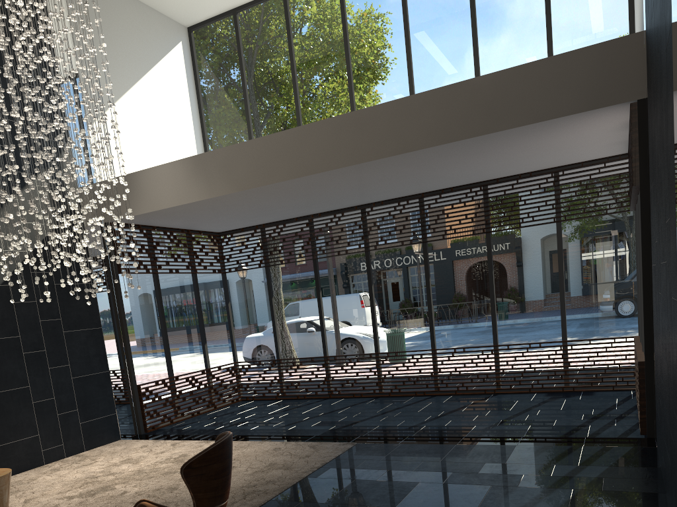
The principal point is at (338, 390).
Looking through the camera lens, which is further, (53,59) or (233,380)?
(233,380)

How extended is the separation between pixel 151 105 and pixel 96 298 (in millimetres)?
3074

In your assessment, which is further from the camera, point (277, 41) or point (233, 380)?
point (233, 380)

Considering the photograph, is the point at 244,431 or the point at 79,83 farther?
the point at 244,431

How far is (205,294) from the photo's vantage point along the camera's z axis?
9053mm

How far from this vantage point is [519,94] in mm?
4940

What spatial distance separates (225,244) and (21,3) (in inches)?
183

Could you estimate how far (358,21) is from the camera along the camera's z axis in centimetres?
773

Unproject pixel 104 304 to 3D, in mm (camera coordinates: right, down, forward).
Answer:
(-2998, -1097, 7293)

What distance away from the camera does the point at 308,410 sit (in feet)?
26.5

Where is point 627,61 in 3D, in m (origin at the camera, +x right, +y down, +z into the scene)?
(2.31, -2.63, 4.56)

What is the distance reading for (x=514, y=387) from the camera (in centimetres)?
767

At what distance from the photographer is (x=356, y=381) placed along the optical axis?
28.6 feet

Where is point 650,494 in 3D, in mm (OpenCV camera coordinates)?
(2037, 684, 3726)

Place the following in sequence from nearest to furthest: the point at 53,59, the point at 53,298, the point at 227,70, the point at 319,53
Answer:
the point at 53,59 < the point at 53,298 < the point at 319,53 < the point at 227,70

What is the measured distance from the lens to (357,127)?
562 cm

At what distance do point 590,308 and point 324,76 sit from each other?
488 centimetres

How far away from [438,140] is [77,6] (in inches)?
202

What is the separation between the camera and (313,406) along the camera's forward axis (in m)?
8.36

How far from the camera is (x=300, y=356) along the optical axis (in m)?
9.09

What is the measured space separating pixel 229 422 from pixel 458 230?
4.06 m

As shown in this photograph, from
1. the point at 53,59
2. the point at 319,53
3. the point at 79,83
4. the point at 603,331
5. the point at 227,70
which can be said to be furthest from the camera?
the point at 227,70

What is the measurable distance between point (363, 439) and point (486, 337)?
273cm
